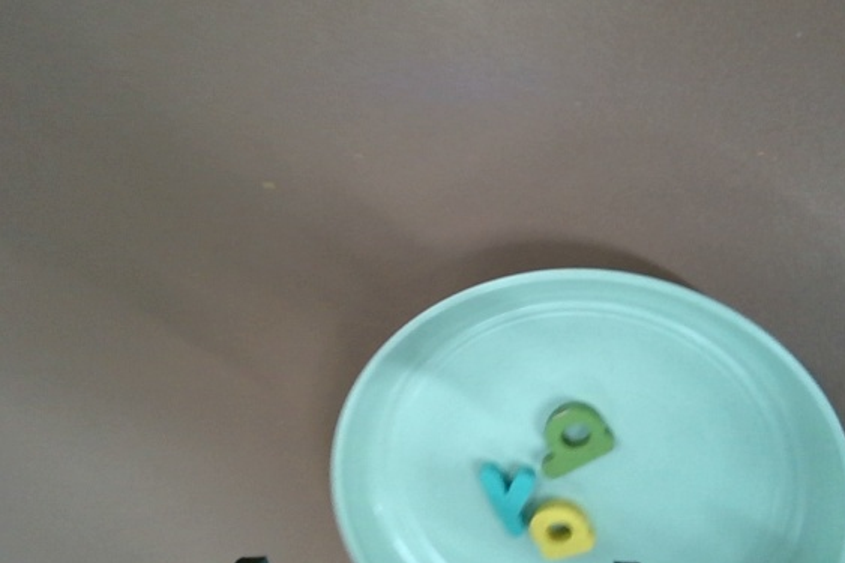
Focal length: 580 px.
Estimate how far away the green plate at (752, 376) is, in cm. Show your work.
Actual span ≈ 19.5 cm
Edge pixels: (346, 544), (838, 421)
Span in the image = sqrt((838 - 346)^2 + (544 - 421)^2) = 507 px
Distance from the camera = focal length * actual span / span in the image = 580 * 19.5 / 507 = 22.3 cm
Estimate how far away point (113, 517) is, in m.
0.31
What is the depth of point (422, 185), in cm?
21.5
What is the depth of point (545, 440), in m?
0.24
